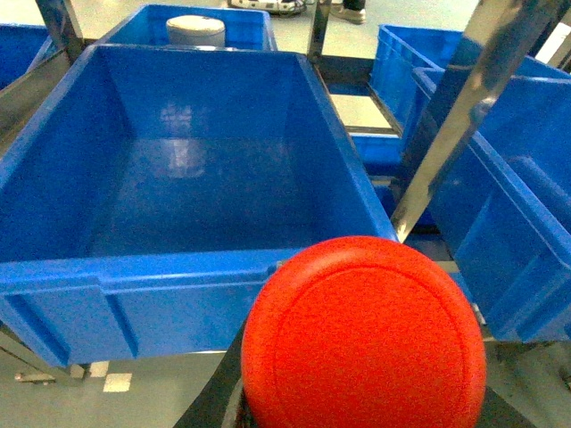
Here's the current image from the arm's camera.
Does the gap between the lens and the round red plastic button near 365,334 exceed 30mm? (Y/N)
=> Y
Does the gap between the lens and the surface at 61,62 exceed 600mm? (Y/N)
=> Y
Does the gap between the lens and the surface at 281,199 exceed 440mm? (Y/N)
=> Y
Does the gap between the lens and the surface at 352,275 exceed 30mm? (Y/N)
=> Y
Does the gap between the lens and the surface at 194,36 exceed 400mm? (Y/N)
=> Y
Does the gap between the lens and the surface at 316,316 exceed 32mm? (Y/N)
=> Y
